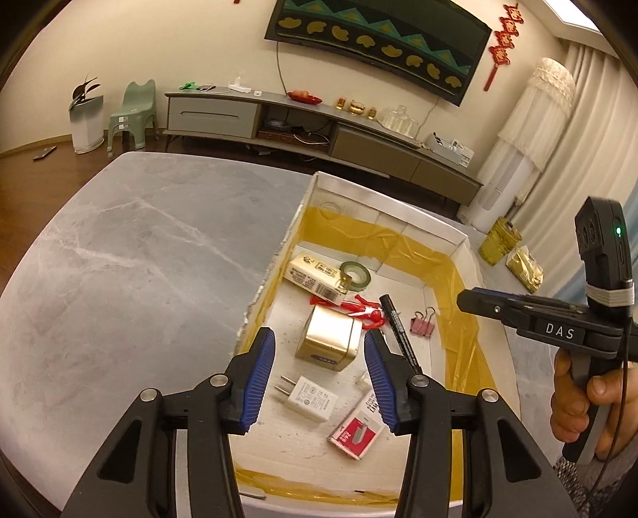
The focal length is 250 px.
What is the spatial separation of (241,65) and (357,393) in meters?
1.891

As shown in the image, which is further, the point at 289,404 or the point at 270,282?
the point at 289,404

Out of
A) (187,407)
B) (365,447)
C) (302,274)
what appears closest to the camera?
(187,407)

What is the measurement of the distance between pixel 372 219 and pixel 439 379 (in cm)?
22.4

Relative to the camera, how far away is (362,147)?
136.4cm

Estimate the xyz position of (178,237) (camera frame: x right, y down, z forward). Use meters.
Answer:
(-0.202, -0.047, 0.309)

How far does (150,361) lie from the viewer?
192 millimetres

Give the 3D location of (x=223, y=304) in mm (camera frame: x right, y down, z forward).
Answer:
(-109, 39, 265)

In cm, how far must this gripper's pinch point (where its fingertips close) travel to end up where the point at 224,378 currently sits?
6.3

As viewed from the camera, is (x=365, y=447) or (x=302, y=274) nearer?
(x=365, y=447)

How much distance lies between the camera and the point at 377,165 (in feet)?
4.771

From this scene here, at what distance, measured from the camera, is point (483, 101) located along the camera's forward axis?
1.278 meters

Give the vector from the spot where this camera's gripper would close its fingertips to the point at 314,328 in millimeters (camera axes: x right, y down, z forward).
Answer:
(-4, 19, 93)

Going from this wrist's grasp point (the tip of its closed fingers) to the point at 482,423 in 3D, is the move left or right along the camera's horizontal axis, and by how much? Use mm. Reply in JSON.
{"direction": "right", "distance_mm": 52}

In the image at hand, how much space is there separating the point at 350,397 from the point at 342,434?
49 mm

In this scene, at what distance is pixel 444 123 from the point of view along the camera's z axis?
149.5 centimetres

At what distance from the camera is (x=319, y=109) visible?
126.4 cm

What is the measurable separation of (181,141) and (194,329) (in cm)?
186.0

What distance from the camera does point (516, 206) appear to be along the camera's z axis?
4.959 ft

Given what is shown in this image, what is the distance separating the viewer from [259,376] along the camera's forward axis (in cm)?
9.0

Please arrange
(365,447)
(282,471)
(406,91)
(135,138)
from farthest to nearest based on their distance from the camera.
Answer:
(406,91) → (135,138) → (365,447) → (282,471)

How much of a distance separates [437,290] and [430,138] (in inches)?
69.92

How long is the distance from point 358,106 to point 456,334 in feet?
5.559

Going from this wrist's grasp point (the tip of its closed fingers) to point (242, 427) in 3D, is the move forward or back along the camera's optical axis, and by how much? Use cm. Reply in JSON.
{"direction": "back", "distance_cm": 6.7}

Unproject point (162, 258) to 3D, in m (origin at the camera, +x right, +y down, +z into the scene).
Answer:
(-0.207, -0.016, 0.279)

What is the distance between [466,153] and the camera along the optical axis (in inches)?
62.07

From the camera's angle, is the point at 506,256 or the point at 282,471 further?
the point at 506,256
